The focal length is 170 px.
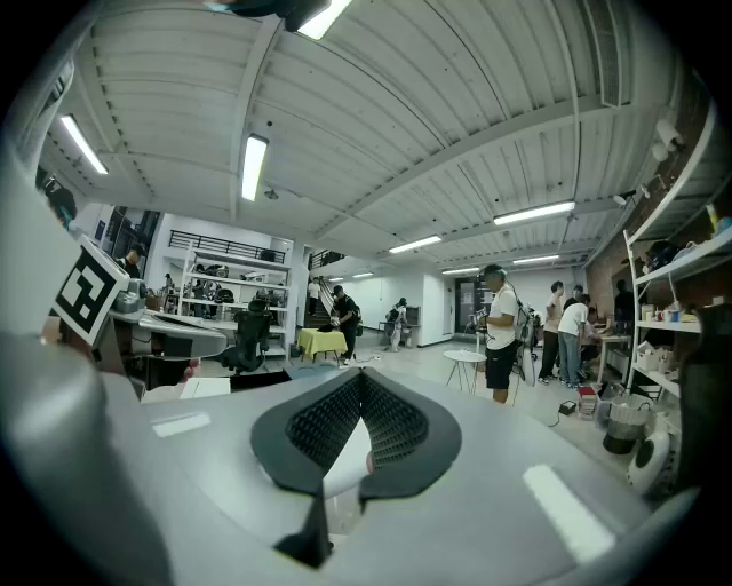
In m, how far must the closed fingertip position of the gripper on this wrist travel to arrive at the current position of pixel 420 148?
2.27

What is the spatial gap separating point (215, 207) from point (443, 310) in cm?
702.4

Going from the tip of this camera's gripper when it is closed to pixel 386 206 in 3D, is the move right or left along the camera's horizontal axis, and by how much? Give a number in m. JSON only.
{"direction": "right", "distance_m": 0.384}

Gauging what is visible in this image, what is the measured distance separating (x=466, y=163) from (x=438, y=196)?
28.84 inches

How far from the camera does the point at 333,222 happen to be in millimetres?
3428

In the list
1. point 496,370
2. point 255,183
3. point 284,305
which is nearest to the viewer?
point 496,370

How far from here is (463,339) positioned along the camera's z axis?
18.609 ft

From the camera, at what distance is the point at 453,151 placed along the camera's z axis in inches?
56.66

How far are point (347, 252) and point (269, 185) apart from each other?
8.863 ft

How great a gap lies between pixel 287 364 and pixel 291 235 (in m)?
2.83

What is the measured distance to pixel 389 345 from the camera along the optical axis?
17.523ft

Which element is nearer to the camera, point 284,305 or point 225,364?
point 225,364

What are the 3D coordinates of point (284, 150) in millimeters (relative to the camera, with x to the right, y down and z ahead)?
(-961, -1636, 1648)

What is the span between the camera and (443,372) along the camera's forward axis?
9.894 ft

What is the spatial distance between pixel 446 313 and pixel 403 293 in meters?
1.81

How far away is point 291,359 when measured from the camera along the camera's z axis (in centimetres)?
314.4

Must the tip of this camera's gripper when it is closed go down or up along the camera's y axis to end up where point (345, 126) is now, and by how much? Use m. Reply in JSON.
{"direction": "up", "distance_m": 1.679}

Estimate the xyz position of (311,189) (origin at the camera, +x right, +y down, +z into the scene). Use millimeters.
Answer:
(-824, -1525, 2444)

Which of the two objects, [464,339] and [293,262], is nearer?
[293,262]

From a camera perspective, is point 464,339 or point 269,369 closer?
point 269,369

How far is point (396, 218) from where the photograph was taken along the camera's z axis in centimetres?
317.5

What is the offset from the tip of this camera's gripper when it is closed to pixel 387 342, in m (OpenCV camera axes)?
(0.759, 1.795, 5.369)

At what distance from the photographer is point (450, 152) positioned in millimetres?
1473

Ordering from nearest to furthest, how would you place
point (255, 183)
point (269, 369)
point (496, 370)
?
1. point (496, 370)
2. point (255, 183)
3. point (269, 369)

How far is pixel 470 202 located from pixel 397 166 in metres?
1.37

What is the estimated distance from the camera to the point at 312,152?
1.73m

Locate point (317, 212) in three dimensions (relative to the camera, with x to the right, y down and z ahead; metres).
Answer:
(-0.908, -1.440, 3.139)
